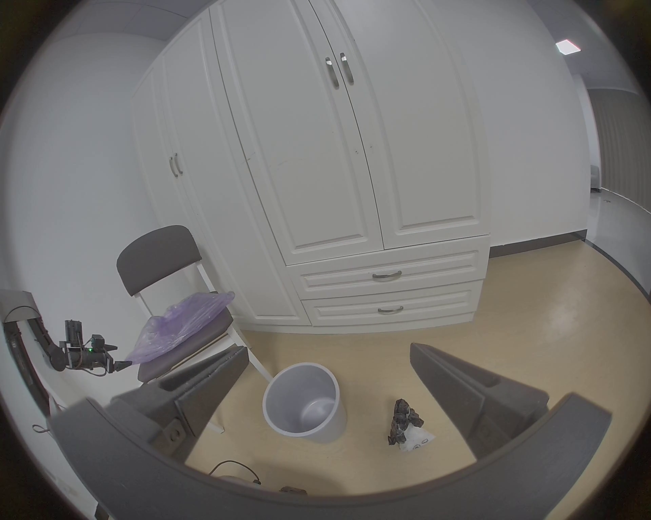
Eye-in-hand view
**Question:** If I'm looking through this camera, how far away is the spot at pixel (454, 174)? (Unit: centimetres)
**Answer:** roughly 43 centimetres

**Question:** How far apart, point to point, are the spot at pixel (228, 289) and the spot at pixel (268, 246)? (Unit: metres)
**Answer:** roughly 0.44 metres

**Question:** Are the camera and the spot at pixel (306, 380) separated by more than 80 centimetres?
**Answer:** no

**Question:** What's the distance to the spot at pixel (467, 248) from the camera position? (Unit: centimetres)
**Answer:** roughly 51 centimetres

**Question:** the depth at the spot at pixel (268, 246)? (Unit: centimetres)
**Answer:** roughly 70 centimetres

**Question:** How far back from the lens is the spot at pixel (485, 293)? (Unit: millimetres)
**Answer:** roughly 772 millimetres

